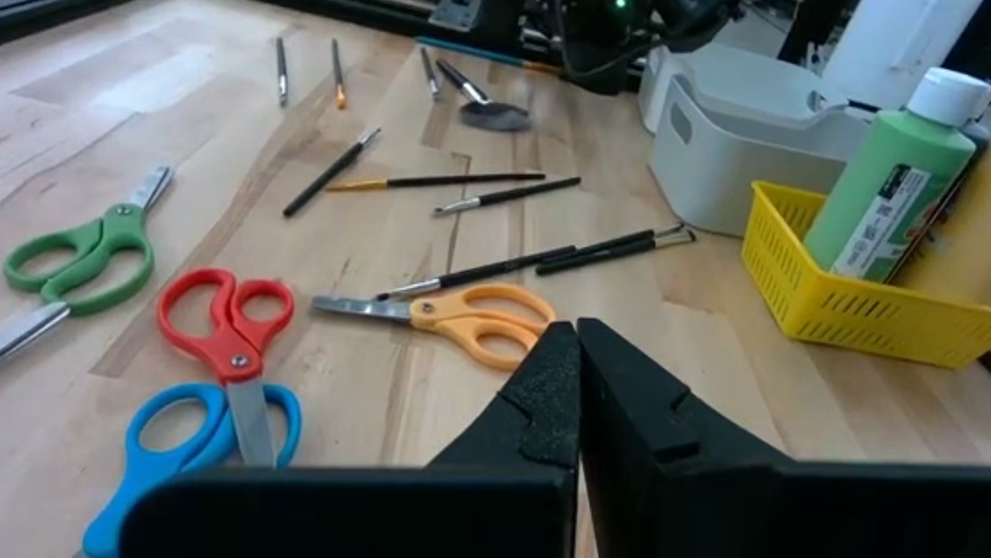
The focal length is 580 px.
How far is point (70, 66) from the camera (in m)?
0.43
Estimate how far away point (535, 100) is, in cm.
60.7
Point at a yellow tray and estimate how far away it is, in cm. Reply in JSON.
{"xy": [835, 310], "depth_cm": 33.0}
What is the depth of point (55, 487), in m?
0.19
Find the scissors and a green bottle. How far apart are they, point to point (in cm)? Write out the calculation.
Scissors: at (448, 315), depth ~ 29.1 cm
Green bottle: at (901, 173), depth ~ 30.0 cm
Gap across the image ~ 24.8 cm
Depth gap = 30.0 - 29.1 = 0.9 cm
Total distance = sqrt(gap across the image**2 + depth gap**2) = sqrt(24.8**2 + 0.9**2) = 24.8 cm
